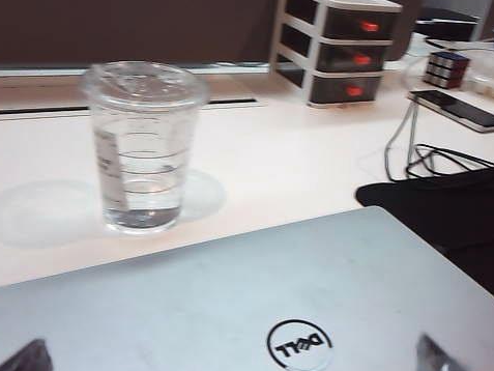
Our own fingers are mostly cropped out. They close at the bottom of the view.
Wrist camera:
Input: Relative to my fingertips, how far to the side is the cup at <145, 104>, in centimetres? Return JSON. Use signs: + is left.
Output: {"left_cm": 8.4}
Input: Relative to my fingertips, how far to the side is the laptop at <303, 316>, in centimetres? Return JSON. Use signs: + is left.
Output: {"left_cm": -2.5}
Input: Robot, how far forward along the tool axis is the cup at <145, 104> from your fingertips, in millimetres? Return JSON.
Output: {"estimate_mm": 238}
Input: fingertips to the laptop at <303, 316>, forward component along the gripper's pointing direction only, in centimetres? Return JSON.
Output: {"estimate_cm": 15.5}
